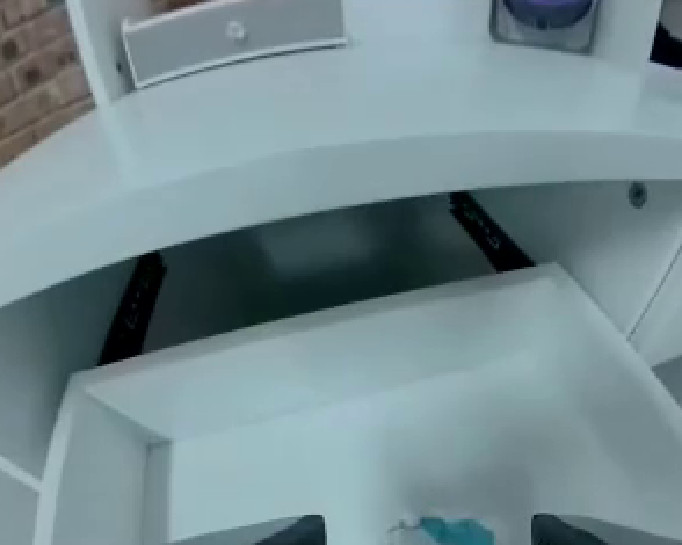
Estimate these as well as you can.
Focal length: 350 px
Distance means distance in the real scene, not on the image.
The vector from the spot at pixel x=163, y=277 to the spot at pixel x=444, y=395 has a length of three hundred twenty-seven millimetres.
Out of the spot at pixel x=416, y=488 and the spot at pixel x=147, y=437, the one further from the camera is the spot at pixel x=147, y=437.
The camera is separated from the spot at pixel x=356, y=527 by one hundred seventy-two millimetres.
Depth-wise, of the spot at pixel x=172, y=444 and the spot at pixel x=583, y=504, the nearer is the spot at pixel x=583, y=504.
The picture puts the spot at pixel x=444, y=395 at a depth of two hundred twenty-eight millimetres.
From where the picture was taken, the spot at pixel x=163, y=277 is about three hundred ninety-two millimetres away.
